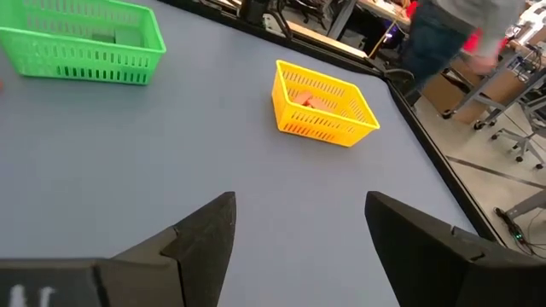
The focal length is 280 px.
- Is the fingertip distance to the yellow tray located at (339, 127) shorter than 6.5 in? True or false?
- false
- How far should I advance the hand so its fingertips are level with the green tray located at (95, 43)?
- That'd be 203 mm.
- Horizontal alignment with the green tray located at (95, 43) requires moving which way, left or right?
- Left, I think.
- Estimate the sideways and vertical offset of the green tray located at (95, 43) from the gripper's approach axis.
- To line the gripper up with the green tray located at (95, 43) in its own frame, it should move 191 mm to the left and 64 mm up.
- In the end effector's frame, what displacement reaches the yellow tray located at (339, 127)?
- It's 81 mm to the right, 43 mm down and 279 mm forward.
